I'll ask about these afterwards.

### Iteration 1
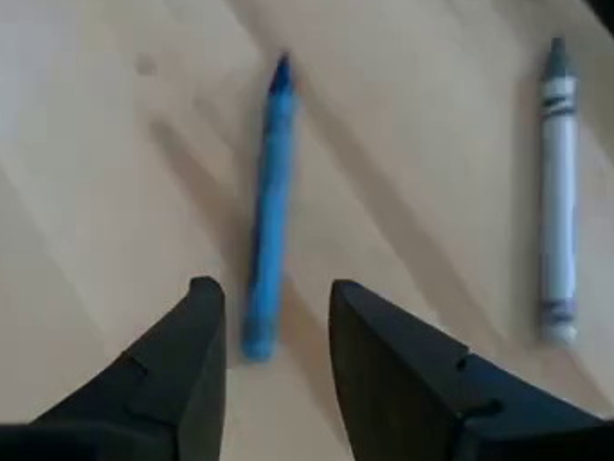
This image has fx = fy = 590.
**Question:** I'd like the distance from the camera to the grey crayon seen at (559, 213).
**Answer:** About 7.3 inches from the camera.

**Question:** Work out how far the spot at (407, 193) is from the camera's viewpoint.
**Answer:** Close to 7.2 inches.

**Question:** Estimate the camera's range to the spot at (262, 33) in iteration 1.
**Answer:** About 7.2 inches from the camera.


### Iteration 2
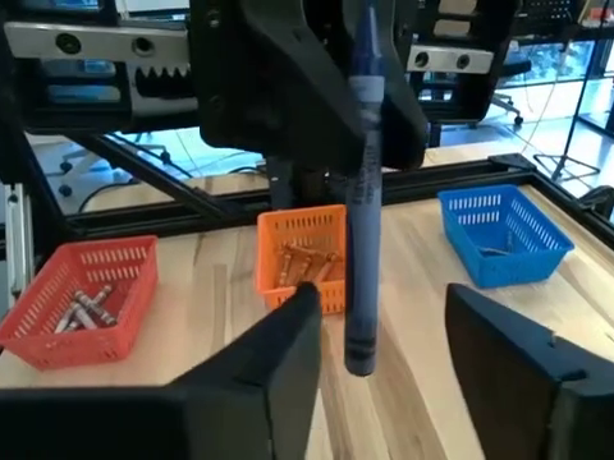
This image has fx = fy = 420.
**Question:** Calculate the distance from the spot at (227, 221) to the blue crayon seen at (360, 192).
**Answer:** approx 21.1 inches

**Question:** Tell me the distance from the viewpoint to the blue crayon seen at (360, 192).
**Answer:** About 3.9 inches from the camera.

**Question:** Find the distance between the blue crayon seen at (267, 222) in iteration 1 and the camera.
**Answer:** The depth is 6.7 inches.


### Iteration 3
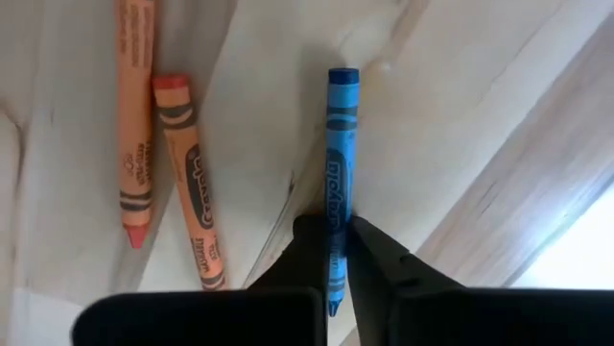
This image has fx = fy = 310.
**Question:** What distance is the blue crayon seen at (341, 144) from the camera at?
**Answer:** Its depth is about 3.2 inches.

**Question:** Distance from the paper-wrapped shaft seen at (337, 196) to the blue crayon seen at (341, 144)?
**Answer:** The distance is about 0.6 inches.

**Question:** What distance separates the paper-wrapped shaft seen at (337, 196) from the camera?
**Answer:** 3.4 inches or so.


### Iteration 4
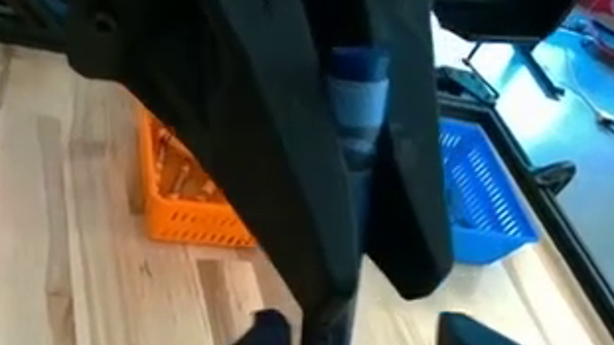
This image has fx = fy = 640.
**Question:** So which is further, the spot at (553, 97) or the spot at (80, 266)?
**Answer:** The spot at (553, 97) sits farther back.

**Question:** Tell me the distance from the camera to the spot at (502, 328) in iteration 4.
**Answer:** About 21.5 inches from the camera.


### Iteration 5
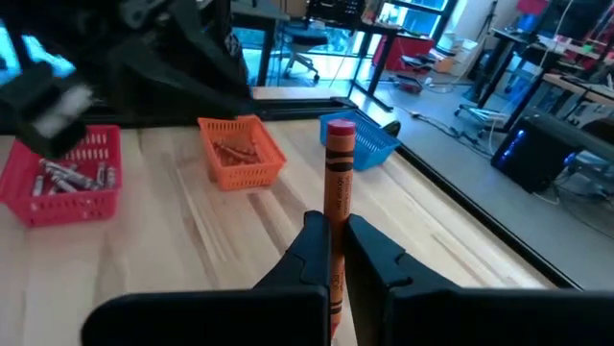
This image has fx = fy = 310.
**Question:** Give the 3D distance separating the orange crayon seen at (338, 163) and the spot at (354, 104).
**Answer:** Around 32.1 inches, point to point.


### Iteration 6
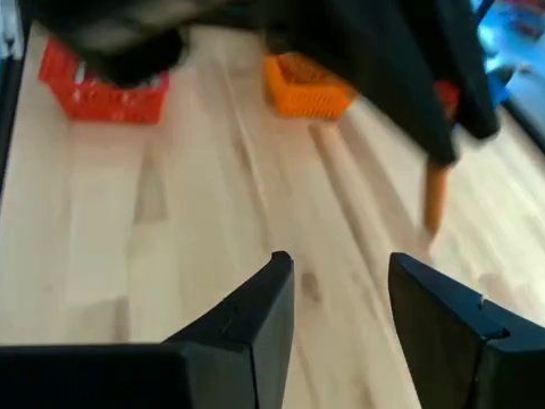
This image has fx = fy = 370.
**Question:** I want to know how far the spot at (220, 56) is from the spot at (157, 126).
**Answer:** The distance is about 6.9 inches.

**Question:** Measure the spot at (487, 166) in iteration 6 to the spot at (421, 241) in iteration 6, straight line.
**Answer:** My estimate is 8.4 inches.

